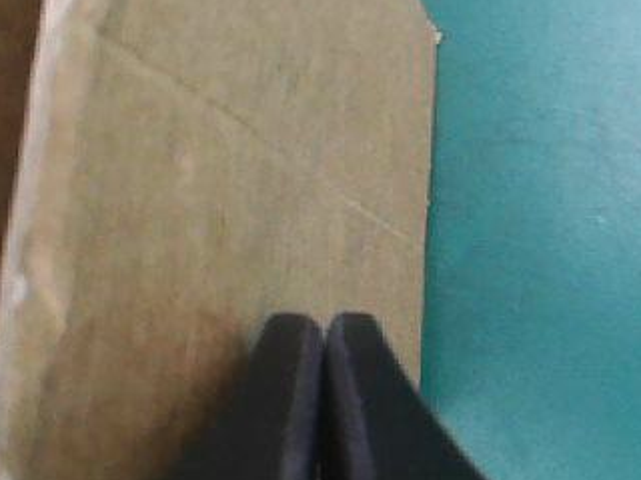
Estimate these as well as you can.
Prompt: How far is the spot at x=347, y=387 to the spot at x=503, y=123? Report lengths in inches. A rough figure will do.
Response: 6 in

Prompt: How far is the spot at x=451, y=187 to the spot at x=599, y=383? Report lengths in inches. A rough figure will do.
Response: 2 in

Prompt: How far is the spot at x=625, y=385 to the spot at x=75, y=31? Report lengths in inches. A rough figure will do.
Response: 7 in

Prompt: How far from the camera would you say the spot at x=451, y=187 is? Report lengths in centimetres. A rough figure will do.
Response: 25 cm

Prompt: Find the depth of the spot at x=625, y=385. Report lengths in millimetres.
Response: 237 mm

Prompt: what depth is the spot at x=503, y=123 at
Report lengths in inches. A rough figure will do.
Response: 10 in

